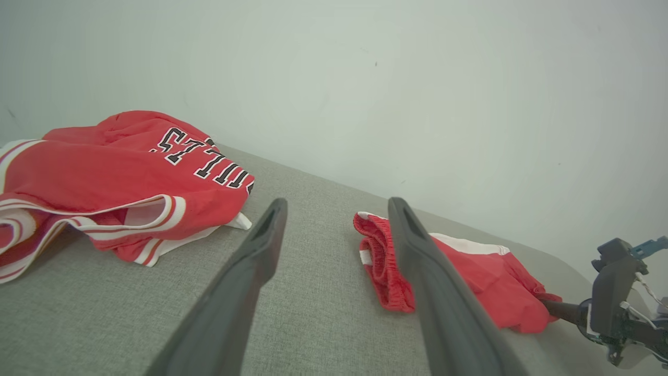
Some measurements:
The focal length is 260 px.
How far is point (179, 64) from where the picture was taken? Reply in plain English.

Point (179, 64) has a depth from the camera of 0.584 m.

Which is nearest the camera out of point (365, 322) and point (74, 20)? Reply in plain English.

Looking at point (365, 322) and point (74, 20), what sits nearer the lens is point (365, 322).

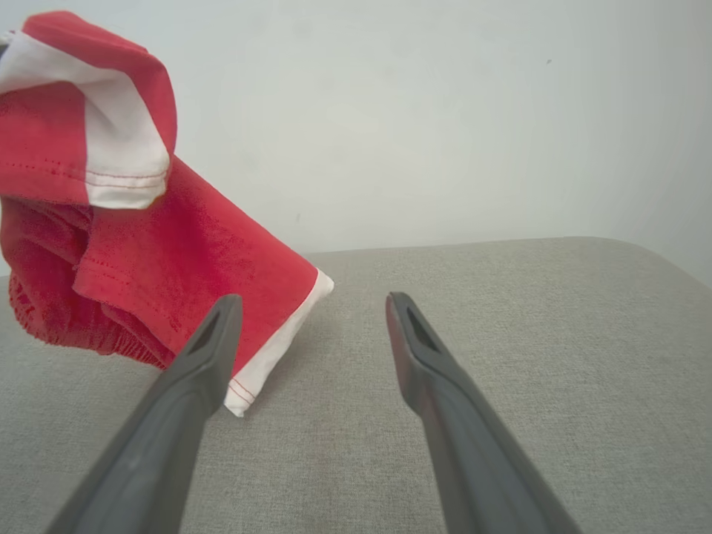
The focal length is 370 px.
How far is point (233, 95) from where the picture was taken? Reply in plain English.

Point (233, 95) has a depth from the camera of 0.568 m.

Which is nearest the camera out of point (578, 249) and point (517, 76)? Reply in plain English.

Looking at point (578, 249) and point (517, 76), what sits nearer the lens is point (578, 249).

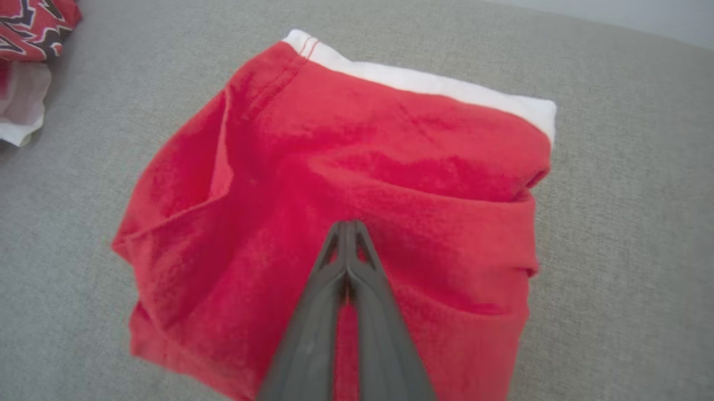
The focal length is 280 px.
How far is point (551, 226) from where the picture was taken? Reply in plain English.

Point (551, 226) has a depth from the camera of 0.142 m.

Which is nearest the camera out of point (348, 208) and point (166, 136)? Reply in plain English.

Looking at point (348, 208) and point (166, 136), what sits nearer the lens is point (348, 208).

